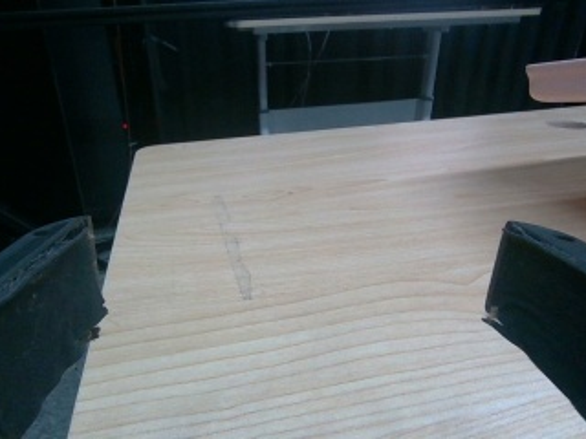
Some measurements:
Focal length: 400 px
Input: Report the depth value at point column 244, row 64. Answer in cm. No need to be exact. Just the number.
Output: 104
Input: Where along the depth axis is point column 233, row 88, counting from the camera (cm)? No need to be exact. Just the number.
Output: 105
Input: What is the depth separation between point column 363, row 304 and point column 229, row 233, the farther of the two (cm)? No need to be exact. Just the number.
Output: 7
